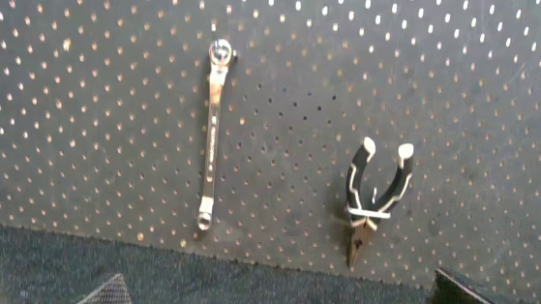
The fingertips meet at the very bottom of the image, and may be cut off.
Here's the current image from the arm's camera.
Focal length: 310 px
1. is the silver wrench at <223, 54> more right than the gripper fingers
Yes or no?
no
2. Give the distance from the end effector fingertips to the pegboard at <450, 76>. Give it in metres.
I estimate 0.31 m.
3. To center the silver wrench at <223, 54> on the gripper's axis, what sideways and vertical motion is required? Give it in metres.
It's 0.06 m to the left and 0.04 m up.
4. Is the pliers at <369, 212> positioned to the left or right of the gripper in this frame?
My answer: right.
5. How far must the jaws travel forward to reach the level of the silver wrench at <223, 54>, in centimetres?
It's 24 cm.
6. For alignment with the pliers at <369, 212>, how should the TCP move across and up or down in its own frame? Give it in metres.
The alignment correction needed for the pliers at <369, 212> in gripper coordinates is 0.09 m to the right and 0.10 m down.
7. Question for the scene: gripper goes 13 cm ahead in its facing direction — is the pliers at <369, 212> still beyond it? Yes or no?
yes
